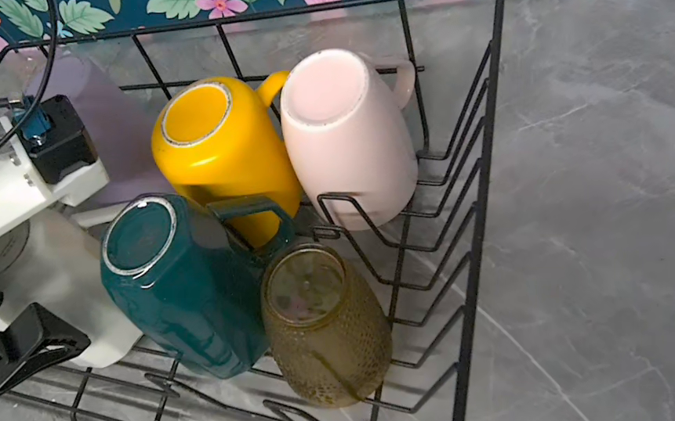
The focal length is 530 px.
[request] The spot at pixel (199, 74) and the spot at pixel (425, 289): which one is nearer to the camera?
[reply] The spot at pixel (425, 289) is closest.
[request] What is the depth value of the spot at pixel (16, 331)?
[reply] I'd estimate 10.1 inches.
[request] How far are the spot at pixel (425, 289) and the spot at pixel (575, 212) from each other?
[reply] 4.4 inches or so.
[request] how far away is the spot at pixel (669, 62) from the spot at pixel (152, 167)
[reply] Close to 15.1 inches.
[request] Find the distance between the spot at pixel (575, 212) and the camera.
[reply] Roughly 14.8 inches.
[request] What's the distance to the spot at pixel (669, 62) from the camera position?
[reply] Estimated at 16.5 inches.
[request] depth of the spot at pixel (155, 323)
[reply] 11.0 inches.
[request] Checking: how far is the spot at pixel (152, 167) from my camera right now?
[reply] The camera is 15.5 inches from the spot at pixel (152, 167).
